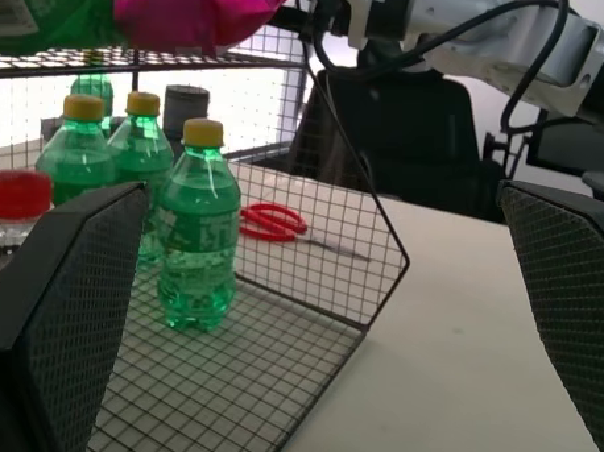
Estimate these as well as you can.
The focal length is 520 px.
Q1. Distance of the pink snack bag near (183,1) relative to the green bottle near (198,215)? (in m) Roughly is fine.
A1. 0.17 m

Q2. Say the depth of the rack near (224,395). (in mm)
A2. 333 mm

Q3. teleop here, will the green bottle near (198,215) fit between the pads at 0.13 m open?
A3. yes

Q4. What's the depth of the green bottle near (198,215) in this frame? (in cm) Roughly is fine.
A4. 37 cm

